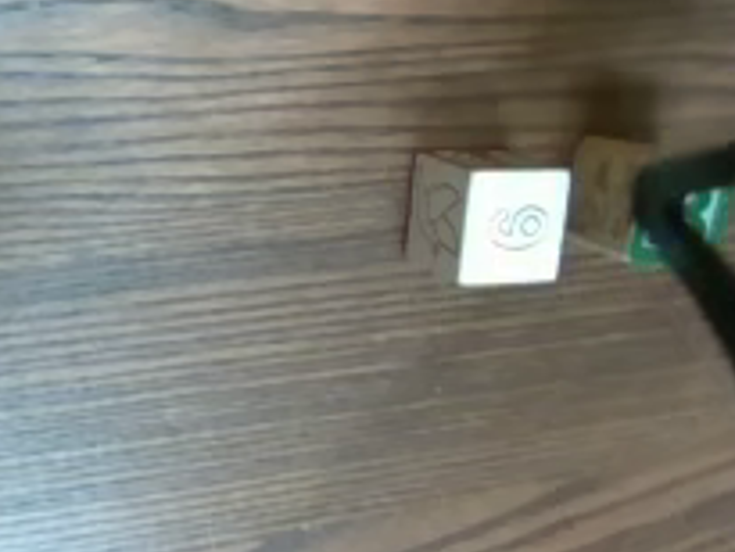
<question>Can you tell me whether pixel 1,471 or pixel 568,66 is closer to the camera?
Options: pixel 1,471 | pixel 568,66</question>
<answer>pixel 1,471</answer>
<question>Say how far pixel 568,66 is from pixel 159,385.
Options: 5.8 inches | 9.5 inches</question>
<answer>5.8 inches</answer>
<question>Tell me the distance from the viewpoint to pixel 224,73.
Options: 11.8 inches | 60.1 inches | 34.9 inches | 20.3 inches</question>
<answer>11.8 inches</answer>
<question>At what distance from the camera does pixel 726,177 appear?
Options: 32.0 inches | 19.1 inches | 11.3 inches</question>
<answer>11.3 inches</answer>
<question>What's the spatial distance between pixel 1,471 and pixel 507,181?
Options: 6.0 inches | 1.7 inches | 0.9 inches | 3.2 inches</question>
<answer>6.0 inches</answer>
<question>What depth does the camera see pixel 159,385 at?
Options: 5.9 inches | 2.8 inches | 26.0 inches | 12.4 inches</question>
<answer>12.4 inches</answer>
